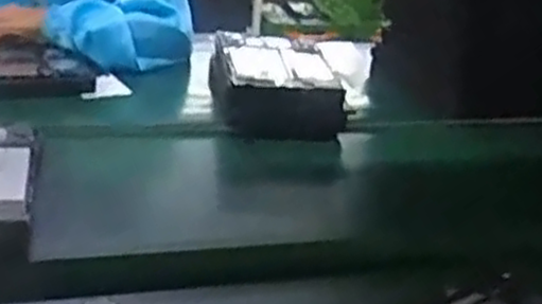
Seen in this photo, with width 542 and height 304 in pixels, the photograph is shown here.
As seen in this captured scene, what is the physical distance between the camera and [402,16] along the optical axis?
1.203 m

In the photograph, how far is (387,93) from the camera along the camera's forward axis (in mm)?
1265

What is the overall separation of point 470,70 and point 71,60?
563 mm

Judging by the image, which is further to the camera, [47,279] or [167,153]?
[167,153]

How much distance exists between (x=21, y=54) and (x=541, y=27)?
0.727 metres

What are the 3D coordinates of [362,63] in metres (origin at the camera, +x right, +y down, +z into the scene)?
(0.142, -0.139, 1.279)

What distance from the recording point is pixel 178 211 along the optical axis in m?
1.142

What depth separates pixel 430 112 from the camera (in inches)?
48.04

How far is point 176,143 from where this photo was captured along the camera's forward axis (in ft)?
3.668

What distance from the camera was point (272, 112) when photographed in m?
1.015

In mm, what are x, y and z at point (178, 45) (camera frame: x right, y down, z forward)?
(-139, -160, 1212)

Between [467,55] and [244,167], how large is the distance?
1.262ft

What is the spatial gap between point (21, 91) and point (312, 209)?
40.6cm

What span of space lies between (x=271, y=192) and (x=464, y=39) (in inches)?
15.14

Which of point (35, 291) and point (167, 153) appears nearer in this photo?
point (35, 291)

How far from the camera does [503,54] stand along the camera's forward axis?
3.809 feet

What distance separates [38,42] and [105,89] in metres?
0.131

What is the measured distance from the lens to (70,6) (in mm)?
1132

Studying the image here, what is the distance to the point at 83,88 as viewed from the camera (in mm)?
1066

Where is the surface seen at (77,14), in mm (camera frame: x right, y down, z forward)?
(-272, -194, 1133)
